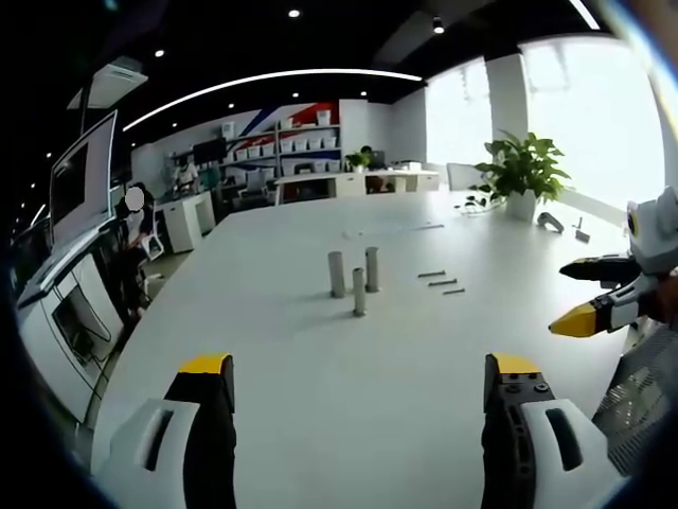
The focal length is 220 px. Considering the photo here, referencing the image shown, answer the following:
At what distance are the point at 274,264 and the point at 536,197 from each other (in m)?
0.85

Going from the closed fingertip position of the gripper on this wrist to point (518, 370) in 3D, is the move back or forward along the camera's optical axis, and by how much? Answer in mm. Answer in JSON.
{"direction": "back", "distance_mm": 46}

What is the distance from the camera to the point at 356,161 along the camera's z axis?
3.12 metres

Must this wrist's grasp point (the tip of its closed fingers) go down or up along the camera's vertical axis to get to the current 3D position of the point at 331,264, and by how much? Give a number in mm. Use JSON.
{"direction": "up", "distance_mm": 52}

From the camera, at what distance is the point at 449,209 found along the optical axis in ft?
2.73

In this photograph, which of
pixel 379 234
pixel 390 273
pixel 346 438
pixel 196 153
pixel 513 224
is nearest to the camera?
pixel 346 438

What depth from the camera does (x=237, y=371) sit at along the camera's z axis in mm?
198

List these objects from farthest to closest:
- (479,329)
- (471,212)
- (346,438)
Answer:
(471,212), (479,329), (346,438)

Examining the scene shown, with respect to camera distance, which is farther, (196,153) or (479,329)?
(196,153)

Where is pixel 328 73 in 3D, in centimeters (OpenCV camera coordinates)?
(-54.3, -395.8, 355.8)

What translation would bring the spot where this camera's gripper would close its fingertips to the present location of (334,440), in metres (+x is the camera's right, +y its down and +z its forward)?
(-0.020, 0.086, 0.021)

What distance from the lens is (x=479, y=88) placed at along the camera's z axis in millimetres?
2244

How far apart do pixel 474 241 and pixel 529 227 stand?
353mm

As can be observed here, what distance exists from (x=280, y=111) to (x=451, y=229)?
5.60m

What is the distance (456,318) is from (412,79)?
15.752ft

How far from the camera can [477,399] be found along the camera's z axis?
15.6 centimetres

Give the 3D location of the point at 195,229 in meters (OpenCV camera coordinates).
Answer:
(-2.362, -0.448, 2.717)

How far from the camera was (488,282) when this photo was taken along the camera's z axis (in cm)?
33.5

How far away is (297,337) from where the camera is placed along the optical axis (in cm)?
25.2

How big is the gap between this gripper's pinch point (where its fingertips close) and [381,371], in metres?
0.10

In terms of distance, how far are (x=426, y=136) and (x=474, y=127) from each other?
1.39m

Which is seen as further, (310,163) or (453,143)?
(310,163)

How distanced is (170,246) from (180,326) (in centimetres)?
347.6

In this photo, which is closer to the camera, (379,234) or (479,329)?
(479,329)

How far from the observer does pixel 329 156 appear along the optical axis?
15.566 feet

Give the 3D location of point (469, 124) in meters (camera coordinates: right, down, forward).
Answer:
(1.806, -2.114, 2.718)

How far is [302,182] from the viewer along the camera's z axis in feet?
15.21
